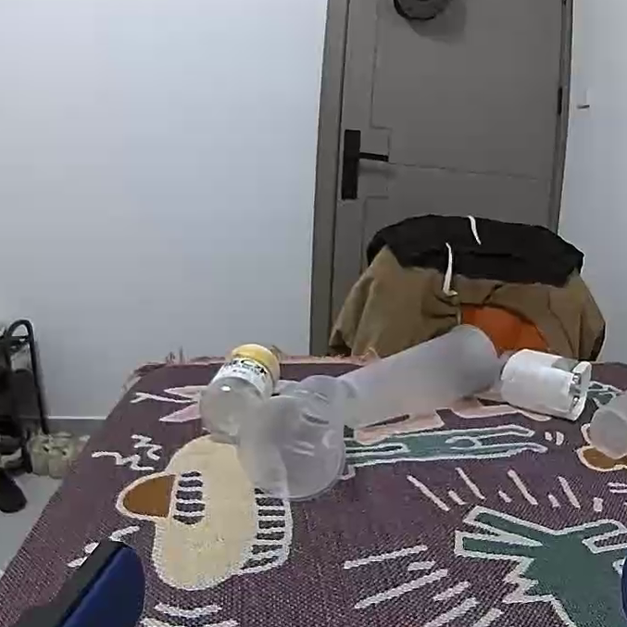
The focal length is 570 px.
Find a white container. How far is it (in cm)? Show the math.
Position in the image: (547, 374)
Opposite edges: (501, 374), (588, 394)
Size in pixels = √((588 − 501)² + (394 − 374)²) = 89 px
Real size ≈ 10.4 cm
Depth = focal length × real size / size in pixels = 570 × 10.4 / 89 = 66.6 cm
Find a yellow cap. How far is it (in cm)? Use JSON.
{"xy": [258, 355], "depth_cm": 60.8}
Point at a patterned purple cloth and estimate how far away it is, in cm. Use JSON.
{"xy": [376, 615], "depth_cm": 33.0}
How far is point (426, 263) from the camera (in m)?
1.282
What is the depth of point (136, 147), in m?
1.645
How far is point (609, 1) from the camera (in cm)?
146.3
